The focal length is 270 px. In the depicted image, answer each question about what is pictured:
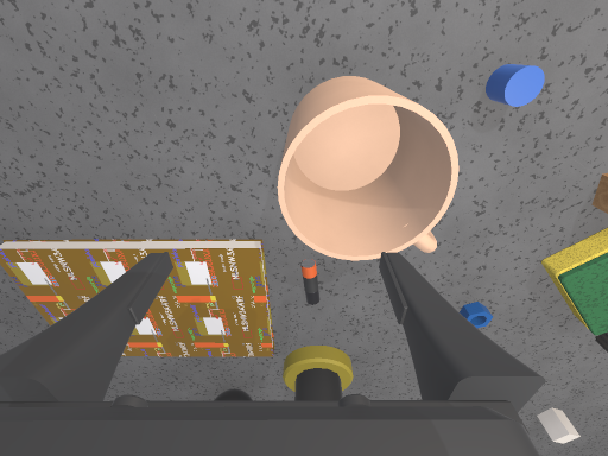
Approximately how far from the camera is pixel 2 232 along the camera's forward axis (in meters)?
0.249

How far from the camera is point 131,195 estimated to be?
0.227 meters

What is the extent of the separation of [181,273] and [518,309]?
356 mm

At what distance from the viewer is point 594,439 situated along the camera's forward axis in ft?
1.605

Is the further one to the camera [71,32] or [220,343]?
[220,343]

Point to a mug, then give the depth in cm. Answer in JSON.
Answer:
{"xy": [365, 171], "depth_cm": 21.0}

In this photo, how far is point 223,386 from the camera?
0.397 meters

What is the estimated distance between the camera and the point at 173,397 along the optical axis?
0.416m

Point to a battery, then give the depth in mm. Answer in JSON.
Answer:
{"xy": [310, 280], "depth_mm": 260}

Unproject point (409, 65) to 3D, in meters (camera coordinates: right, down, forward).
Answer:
(0.067, -0.104, 0.175)

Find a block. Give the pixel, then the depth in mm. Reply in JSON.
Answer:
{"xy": [558, 425], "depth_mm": 410}

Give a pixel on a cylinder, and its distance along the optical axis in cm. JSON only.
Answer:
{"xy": [514, 84], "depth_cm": 16.2}

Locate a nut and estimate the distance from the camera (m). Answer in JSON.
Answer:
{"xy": [476, 310], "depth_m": 0.287}

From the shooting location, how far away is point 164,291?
0.269 meters

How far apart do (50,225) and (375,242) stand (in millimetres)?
282

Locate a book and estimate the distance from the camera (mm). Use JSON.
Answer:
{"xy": [185, 309], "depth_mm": 283}

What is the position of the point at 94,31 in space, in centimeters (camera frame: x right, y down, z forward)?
(-12.7, -11.9, 16.6)

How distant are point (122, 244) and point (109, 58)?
14.9 cm

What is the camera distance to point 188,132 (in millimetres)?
199

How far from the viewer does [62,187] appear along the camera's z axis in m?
0.224

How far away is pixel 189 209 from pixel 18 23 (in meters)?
0.148

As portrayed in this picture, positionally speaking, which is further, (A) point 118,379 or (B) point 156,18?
(A) point 118,379

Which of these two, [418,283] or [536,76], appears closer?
[418,283]
